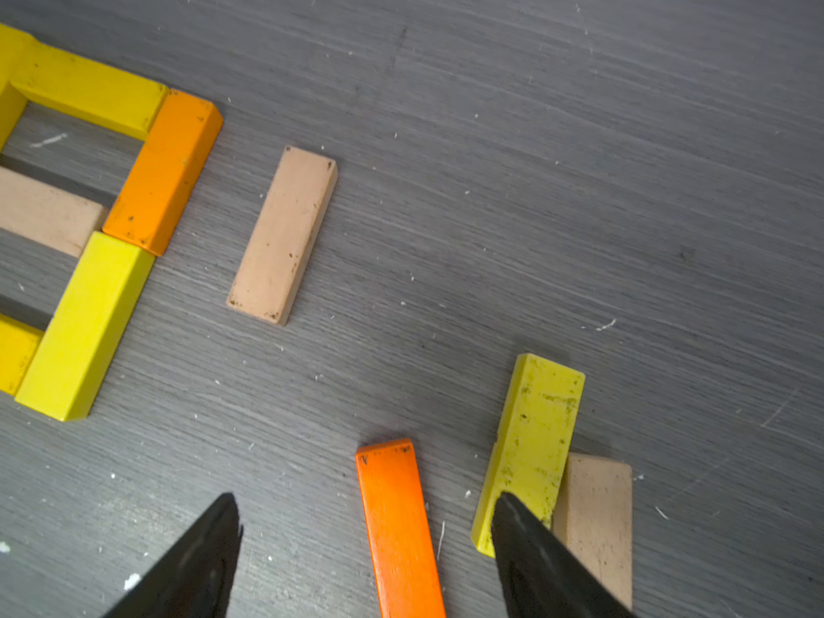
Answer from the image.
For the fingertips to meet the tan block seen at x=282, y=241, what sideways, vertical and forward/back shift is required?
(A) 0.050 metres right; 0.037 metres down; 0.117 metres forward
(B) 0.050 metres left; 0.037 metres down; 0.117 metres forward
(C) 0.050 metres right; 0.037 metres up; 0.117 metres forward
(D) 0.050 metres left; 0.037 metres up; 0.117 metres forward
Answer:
D
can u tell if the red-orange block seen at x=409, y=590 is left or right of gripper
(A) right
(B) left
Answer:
A
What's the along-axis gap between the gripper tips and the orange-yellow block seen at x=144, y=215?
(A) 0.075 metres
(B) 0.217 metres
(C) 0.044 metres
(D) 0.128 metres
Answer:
D
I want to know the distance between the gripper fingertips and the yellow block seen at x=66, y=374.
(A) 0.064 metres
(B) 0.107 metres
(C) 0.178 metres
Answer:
C
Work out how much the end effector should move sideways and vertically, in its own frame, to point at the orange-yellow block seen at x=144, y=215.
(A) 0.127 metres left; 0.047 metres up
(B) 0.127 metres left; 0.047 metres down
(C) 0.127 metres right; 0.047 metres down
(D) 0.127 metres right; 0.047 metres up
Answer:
A
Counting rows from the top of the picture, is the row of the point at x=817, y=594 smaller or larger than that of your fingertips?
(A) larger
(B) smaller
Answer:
A
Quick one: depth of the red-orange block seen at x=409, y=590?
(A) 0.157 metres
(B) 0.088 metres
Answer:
A
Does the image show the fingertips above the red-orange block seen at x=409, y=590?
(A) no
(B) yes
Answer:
B
